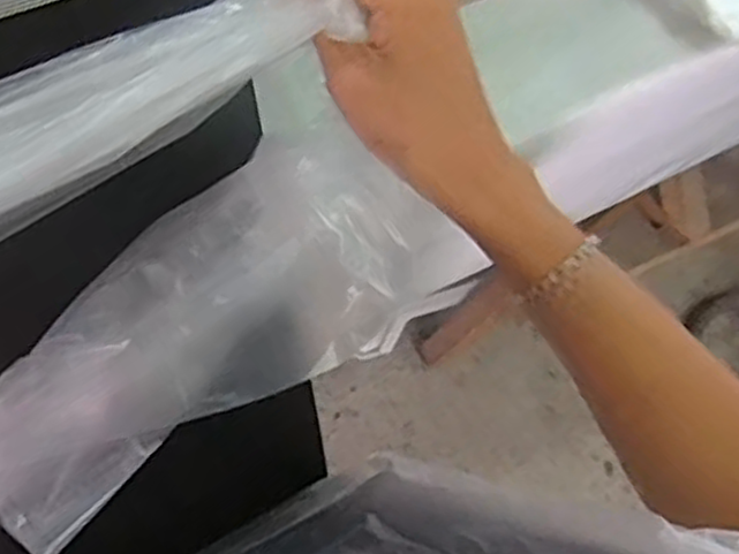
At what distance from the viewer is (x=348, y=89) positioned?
1.121 ft

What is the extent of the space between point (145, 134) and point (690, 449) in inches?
10.17

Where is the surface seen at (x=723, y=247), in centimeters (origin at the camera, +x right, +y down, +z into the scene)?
(60.6, -5.3, 151.4)

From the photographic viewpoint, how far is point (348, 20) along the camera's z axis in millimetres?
328

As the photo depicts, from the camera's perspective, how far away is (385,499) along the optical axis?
1.287ft

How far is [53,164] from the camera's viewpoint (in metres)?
0.29

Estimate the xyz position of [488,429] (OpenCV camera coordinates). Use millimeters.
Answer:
(176, 230, 1284)

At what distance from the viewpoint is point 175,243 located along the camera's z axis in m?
0.38

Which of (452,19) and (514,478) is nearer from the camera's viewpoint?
(452,19)

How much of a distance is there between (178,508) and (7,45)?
0.38 meters

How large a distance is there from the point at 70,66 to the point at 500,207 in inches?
7.25

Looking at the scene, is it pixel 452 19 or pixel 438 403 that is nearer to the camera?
pixel 452 19

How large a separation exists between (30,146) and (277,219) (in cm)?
12.4

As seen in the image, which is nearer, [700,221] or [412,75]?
[412,75]

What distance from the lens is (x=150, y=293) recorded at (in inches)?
14.95

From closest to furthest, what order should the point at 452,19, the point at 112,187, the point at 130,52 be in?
the point at 130,52 → the point at 452,19 → the point at 112,187

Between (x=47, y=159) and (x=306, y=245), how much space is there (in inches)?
5.02

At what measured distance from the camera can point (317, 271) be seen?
0.38 m

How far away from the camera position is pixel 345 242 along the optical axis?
371mm

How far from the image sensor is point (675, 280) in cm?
149.5

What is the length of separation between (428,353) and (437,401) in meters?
0.08

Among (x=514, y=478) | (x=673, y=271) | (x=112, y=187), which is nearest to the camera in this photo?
(x=112, y=187)

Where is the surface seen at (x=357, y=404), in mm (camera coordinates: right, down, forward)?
(-21, 198, 1287)
